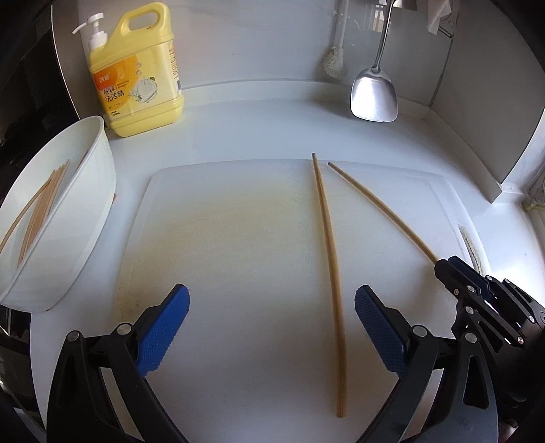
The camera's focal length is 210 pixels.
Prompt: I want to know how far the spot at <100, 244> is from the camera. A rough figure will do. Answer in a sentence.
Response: The spot at <100, 244> sits about 16 centimetres away.

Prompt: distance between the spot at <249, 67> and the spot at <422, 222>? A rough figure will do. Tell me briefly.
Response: Straight line: 35 centimetres.

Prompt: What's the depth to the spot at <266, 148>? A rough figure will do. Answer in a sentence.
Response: Its depth is about 24 centimetres.

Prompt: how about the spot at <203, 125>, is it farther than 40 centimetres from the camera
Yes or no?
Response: no

